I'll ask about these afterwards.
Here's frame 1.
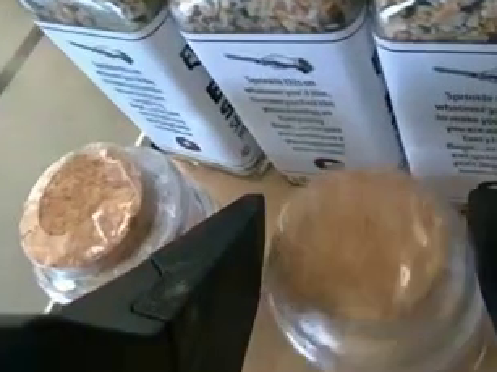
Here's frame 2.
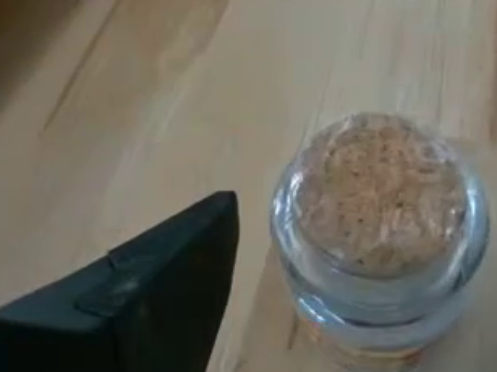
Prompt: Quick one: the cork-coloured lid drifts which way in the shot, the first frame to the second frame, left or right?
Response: right

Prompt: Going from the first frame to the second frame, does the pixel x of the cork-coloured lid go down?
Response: no

